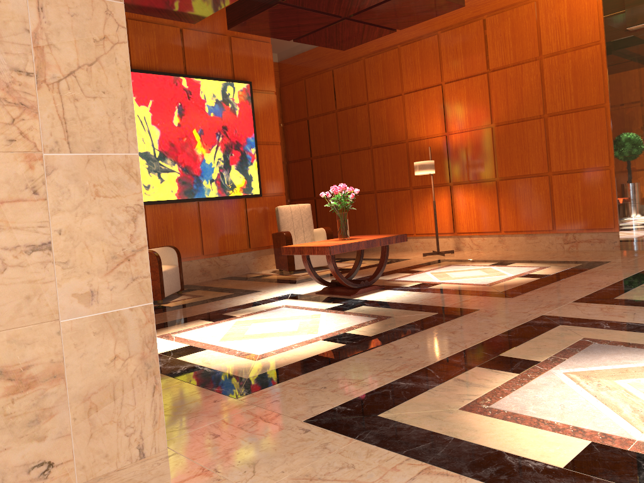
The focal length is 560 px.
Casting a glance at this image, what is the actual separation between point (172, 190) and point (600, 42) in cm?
587

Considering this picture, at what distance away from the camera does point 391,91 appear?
957 cm

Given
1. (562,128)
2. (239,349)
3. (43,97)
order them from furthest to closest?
(562,128), (239,349), (43,97)

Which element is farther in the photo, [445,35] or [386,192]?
[386,192]

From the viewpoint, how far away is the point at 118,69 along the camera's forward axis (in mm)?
2176

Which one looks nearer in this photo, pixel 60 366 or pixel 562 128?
pixel 60 366

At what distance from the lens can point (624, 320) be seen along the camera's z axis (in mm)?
3634

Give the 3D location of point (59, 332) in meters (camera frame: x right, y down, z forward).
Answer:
(-0.93, 0.40, 1.98)

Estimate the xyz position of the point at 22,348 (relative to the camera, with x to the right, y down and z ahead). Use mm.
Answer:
(-1020, 440, 1900)

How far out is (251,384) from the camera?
299 cm

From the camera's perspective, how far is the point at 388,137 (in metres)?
9.69

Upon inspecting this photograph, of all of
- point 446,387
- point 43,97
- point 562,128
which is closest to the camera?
point 43,97

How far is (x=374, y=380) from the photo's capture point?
2880mm

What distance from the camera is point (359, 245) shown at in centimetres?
547

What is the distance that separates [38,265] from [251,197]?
6.48 meters

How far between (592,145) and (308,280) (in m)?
4.09

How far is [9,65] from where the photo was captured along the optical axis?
191cm

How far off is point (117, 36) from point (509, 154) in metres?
6.90

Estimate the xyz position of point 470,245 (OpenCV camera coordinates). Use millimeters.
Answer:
(2336, 414, 8754)

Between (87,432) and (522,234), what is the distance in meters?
7.18

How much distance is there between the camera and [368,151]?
10072 mm

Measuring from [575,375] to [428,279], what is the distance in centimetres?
347

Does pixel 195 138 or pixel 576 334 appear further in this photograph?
pixel 195 138
